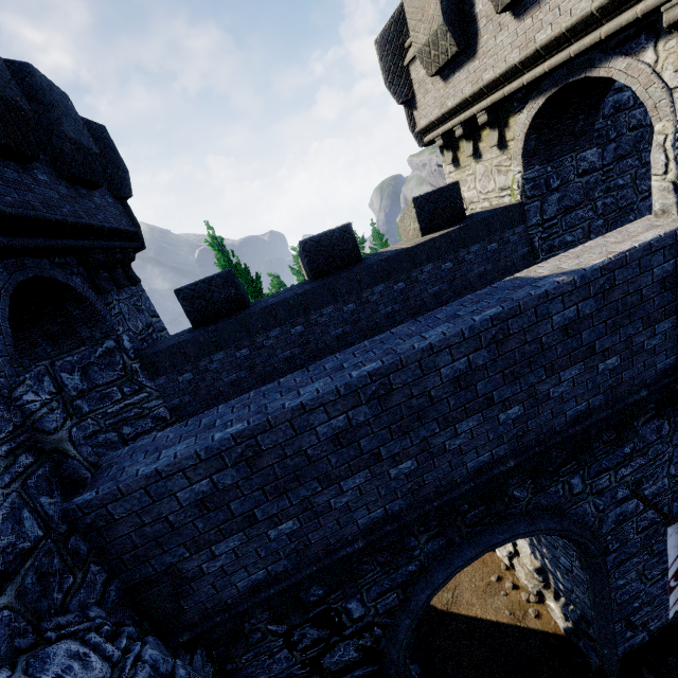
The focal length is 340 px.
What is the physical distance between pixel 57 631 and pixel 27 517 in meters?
1.12

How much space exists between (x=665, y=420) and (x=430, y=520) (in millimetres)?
5284

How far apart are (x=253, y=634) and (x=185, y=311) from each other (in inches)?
246

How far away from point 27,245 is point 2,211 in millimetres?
516

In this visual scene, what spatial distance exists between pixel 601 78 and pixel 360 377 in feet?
27.3

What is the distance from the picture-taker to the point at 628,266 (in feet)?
16.6

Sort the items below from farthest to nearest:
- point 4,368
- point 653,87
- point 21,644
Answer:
point 653,87 → point 4,368 → point 21,644

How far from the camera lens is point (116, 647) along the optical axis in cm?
341

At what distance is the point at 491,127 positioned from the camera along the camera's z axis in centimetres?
840

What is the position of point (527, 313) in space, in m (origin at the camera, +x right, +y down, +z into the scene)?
(2.67, -0.37, 4.82)

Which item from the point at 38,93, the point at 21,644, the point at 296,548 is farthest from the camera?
the point at 38,93

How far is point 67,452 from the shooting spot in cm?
413

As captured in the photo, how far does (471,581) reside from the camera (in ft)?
40.0

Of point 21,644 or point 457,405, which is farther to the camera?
point 457,405

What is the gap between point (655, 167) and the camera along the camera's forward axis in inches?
219

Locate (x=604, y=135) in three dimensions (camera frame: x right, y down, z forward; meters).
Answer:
(8.02, -6.17, 10.25)

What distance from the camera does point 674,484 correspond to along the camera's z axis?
7609mm

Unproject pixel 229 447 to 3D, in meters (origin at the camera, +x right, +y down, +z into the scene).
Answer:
(-1.36, 1.35, 4.21)

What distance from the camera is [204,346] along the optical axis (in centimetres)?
736

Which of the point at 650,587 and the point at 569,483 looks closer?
the point at 569,483

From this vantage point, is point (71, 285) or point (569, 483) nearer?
point (71, 285)

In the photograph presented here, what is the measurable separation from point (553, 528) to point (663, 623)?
6569 mm

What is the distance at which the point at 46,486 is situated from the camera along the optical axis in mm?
3838
